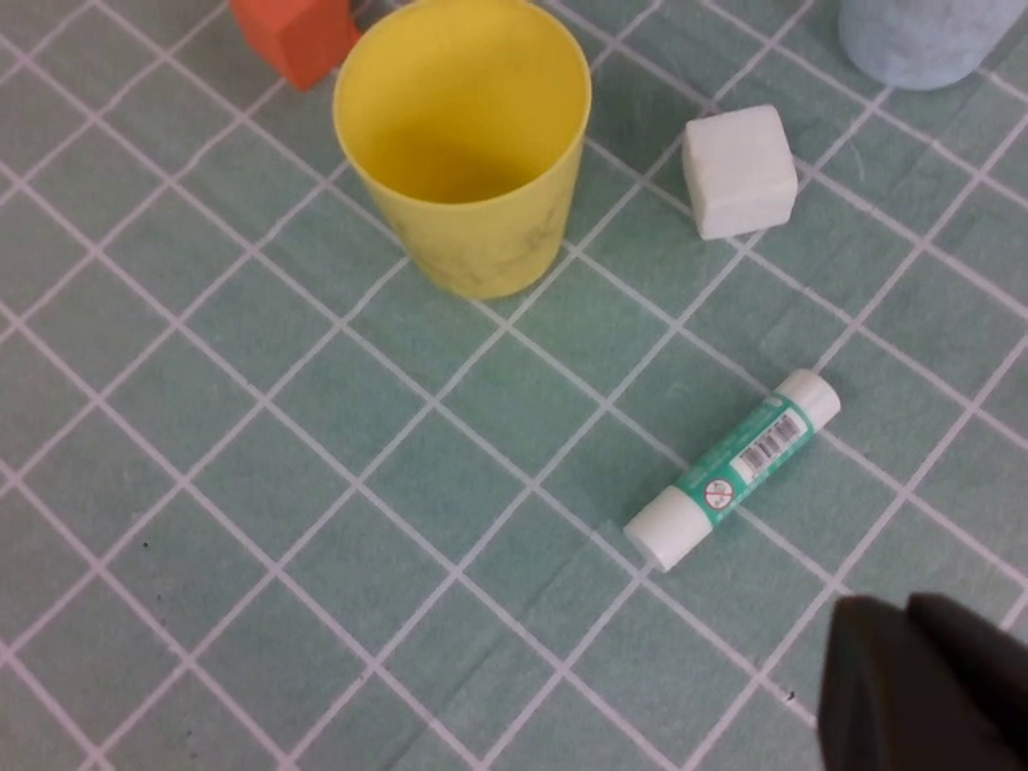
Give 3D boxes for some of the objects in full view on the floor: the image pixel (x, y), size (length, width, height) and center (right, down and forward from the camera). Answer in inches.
white cube: [741, 175]; [1.5, 1.4, 1.1]; [3.2, -3.0, 14.3] in

